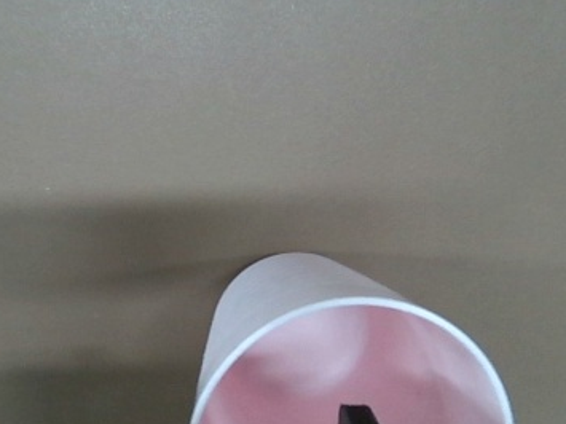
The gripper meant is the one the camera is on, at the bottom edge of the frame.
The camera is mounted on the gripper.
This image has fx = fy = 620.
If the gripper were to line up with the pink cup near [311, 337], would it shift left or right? right
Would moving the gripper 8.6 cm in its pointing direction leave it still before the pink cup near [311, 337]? nope
